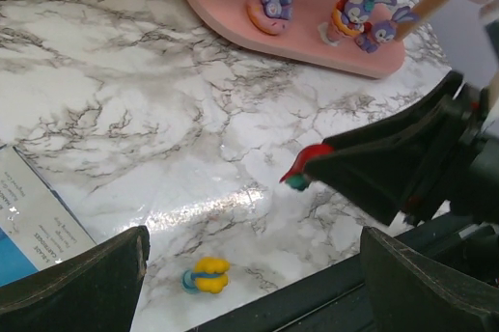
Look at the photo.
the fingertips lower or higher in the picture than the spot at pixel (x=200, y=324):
higher
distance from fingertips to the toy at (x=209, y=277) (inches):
7
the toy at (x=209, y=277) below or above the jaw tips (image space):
below
